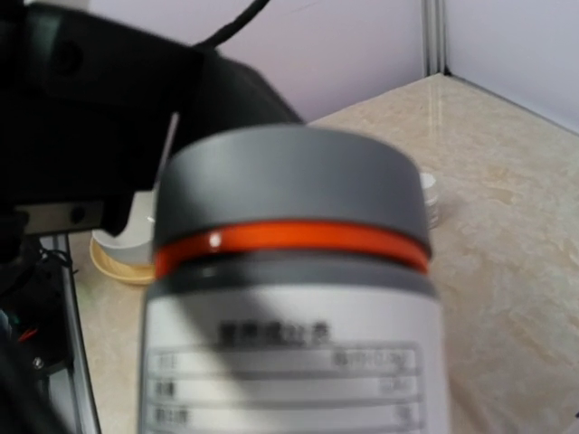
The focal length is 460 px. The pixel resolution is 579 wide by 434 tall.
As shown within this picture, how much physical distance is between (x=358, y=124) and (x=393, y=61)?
0.206 meters

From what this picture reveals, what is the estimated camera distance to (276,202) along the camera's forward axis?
2.39 inches

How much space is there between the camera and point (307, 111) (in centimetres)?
80.3

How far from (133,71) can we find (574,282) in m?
0.457

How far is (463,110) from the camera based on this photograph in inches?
27.75

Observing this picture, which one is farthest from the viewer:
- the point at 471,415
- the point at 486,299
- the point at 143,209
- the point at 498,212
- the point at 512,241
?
the point at 143,209

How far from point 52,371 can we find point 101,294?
0.372 ft

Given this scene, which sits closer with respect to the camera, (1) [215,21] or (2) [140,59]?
(2) [140,59]

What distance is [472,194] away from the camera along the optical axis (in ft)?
1.785

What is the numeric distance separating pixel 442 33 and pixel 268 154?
2.932ft

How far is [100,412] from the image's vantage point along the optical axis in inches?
15.72

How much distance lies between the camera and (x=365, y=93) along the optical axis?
2.766ft

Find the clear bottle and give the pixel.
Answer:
[294, 362]

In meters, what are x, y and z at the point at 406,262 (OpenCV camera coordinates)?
(0.018, 0.007, 0.066)

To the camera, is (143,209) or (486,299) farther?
(143,209)

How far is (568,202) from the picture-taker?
0.499 meters

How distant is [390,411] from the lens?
5.4cm

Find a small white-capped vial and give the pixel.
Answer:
(427, 194)

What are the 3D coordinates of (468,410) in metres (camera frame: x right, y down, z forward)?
(0.148, 0.156, 0.342)

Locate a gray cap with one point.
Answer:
(289, 181)
